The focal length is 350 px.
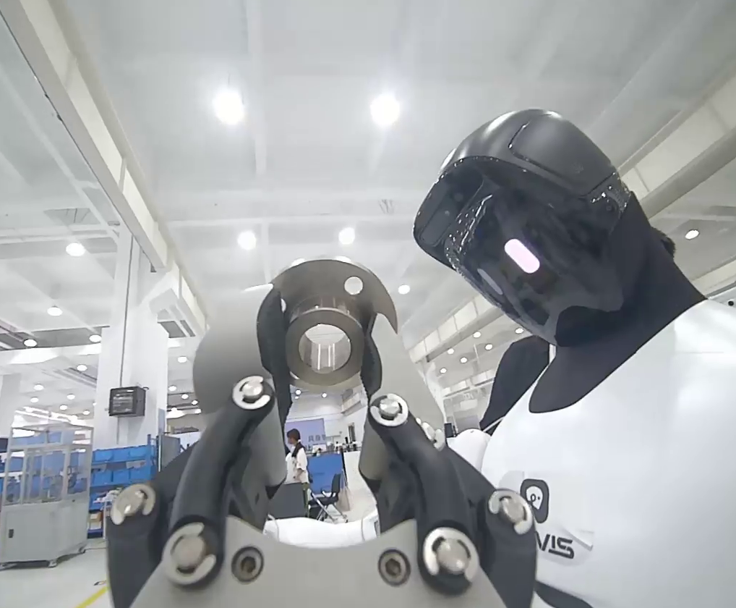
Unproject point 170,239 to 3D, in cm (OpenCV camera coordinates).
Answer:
(-349.9, -116.0, 579.8)

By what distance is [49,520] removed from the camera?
12.263ft

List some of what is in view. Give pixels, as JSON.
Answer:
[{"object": "round metal flange", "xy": [321, 343]}]

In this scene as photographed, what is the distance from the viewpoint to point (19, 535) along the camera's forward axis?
139.15 inches

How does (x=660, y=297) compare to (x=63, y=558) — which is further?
(x=63, y=558)

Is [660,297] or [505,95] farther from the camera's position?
[505,95]

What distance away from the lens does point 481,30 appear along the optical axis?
4.049 m

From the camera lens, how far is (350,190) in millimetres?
5577

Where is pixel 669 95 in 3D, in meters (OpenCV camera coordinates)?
(4.259, -2.938, 5.179)

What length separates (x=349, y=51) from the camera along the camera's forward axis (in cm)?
394.2

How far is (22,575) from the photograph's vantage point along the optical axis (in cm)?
327.0

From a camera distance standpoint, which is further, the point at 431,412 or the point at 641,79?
the point at 641,79

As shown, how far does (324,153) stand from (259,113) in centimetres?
103.3

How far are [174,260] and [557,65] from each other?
21.603 feet

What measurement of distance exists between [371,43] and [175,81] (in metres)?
2.279

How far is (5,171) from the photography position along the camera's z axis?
3.810m

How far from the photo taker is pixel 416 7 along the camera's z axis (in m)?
3.713

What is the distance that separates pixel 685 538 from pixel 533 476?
104 millimetres
